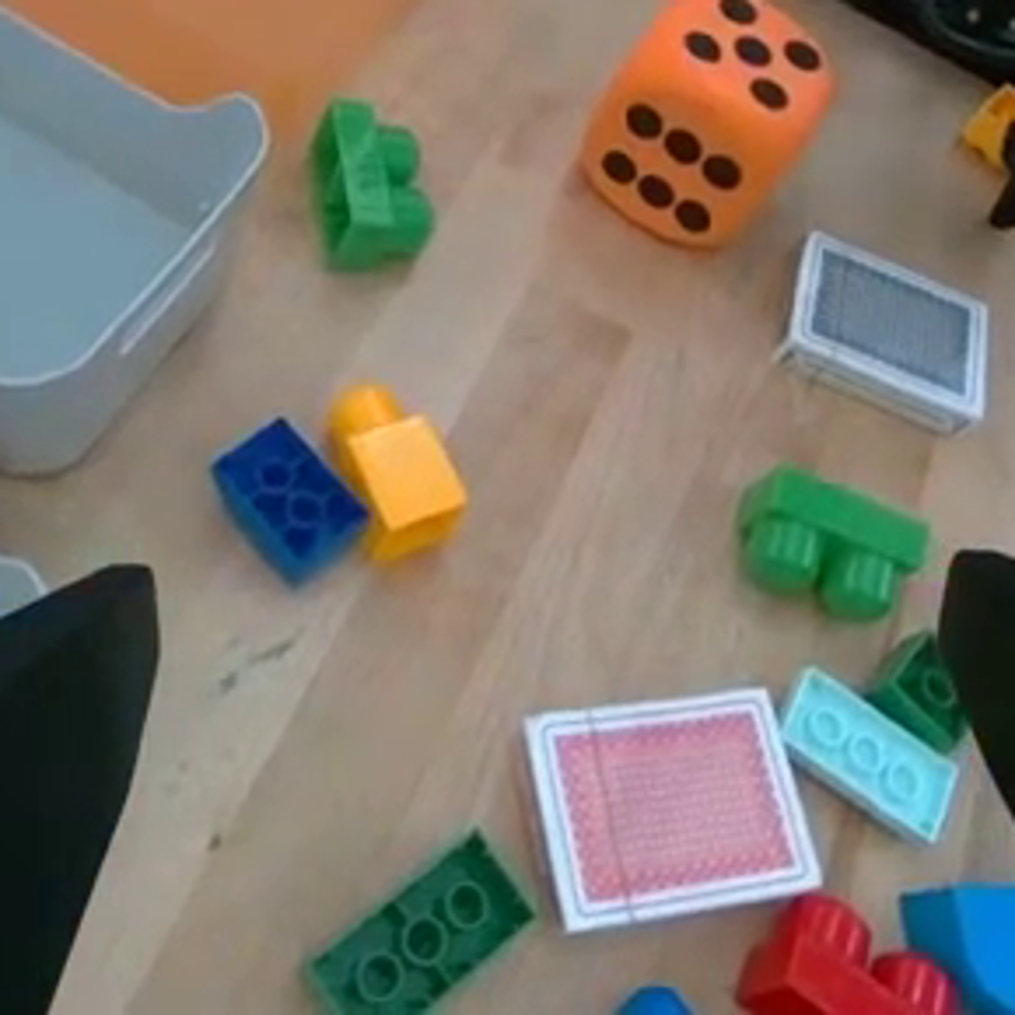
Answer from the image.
<question>If I'm looking into the lens and want the yellow plastic block at x=397, y=467 moved next to the die at x=722, y=89, do I move it to my right or left?
A: left
B: right</question>
<answer>A</answer>
<question>Calling sorted(objects, key=lambda o: o.y) on pixel coordinates with y pointing down, which is last, the yellow plastic block at x=397, y=467 or the die at x=722, y=89?
A: the yellow plastic block
B: the die</question>
<answer>A</answer>
<question>In which direction, right or left, would the die at x=722, y=89 travel across the frame if it were taken away from the middle?
A: left
B: right</question>
<answer>B</answer>
<question>Suppose you set the die at x=722, y=89 and the yellow plastic block at x=397, y=467 one over the other. Which one could be fully concealed beneath the other, the yellow plastic block at x=397, y=467 or the die at x=722, y=89?
A: the die
B: the yellow plastic block</question>
<answer>B</answer>
